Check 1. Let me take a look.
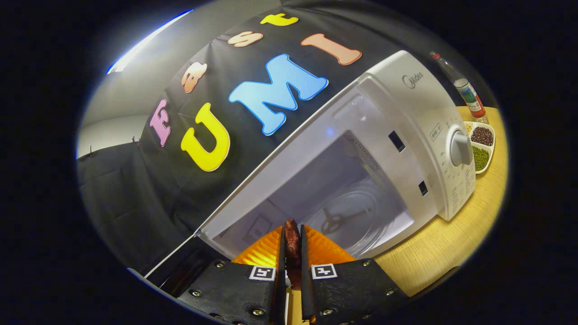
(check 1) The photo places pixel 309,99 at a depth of 0.51m.
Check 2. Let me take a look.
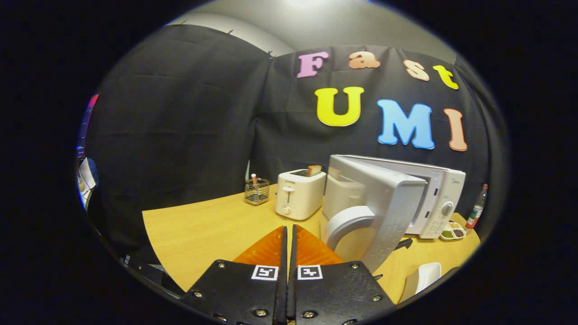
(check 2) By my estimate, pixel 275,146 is 0.99m from the camera.
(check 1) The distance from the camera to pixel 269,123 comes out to 0.55m.
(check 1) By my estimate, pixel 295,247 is 0.10m from the camera.
